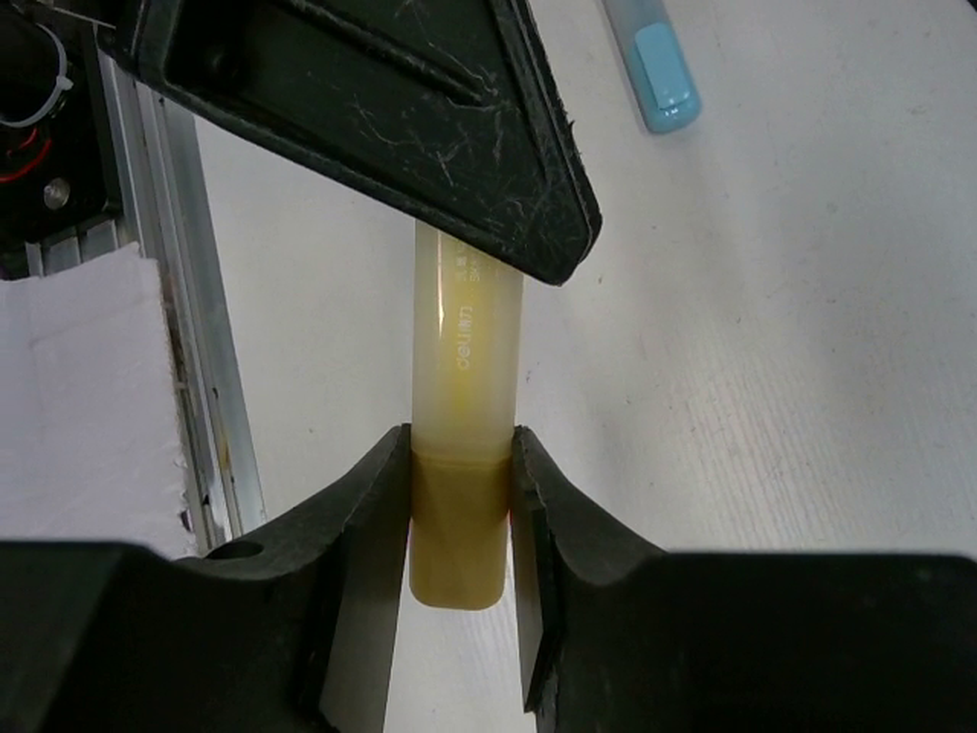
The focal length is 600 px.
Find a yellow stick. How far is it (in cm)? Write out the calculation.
Location: (463, 344)
Edge pixels: (412, 415), (514, 418)
Apparent span = √((514 - 412)² + (418 - 415)²) = 102 px
Actual span ≈ 2.3 cm
Depth = focal length × actual span / apparent span = 600 × 2.3 / 102 = 13.5 cm
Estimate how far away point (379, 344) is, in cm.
30.8
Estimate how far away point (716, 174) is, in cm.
27.2
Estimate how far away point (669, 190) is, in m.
0.277
